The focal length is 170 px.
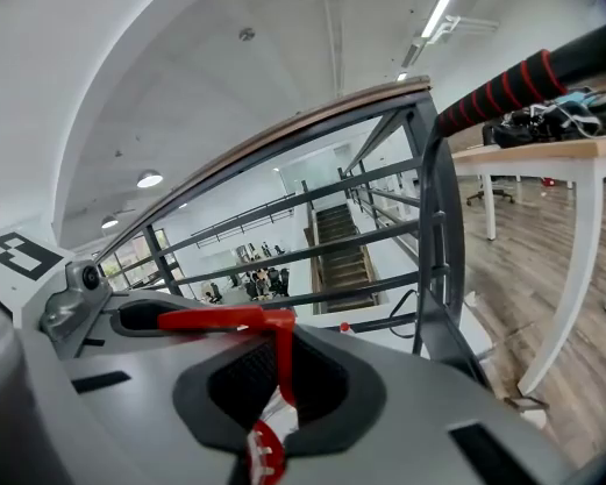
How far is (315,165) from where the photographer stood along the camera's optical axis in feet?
23.16

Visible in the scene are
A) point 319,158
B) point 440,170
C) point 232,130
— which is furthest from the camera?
point 319,158

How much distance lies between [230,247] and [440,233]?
8154 mm

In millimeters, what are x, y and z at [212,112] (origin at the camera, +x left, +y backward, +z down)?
(2307, -3589, -3452)

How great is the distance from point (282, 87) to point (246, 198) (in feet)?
15.11

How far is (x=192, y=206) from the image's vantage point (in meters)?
7.04

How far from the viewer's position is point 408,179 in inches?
43.23

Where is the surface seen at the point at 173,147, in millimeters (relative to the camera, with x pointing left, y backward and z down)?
(3874, -4103, -2943)

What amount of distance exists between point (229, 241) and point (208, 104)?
18.770 feet

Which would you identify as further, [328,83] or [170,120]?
[328,83]

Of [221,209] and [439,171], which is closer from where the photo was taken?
[439,171]

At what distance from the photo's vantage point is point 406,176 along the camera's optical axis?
1099 millimetres

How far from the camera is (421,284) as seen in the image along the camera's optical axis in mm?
343

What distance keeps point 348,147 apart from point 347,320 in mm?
7287

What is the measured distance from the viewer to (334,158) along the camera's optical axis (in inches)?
268.13

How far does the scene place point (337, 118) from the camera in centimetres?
43.4

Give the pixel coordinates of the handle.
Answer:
(285, 361)

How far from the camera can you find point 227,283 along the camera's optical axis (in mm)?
7417
